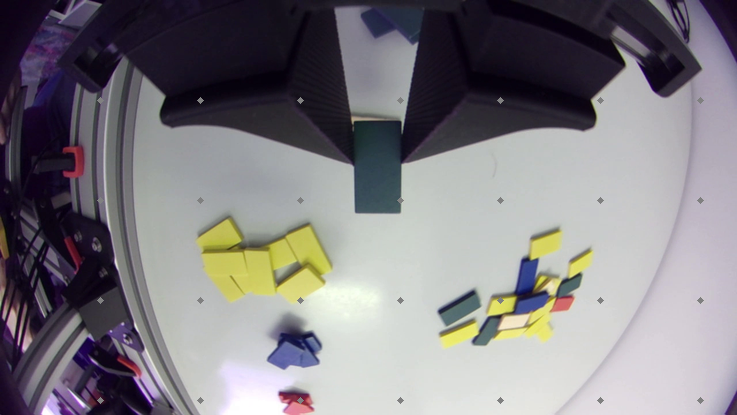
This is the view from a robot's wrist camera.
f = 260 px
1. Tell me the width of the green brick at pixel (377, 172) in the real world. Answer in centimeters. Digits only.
2.6
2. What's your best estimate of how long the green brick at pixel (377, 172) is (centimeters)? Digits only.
5.3
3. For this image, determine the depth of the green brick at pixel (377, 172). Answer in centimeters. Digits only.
14.2
